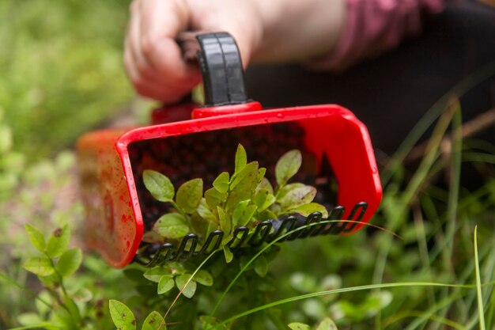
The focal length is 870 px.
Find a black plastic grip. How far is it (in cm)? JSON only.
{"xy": [221, 70], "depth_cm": 52.4}
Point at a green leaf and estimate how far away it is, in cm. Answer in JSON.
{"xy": [243, 186], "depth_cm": 47.0}
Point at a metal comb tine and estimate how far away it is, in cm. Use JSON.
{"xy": [359, 217], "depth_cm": 50.1}
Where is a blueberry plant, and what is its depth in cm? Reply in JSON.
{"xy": [230, 199], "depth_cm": 47.5}
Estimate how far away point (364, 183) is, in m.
0.512
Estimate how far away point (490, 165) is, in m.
0.749
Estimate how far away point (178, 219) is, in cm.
48.2
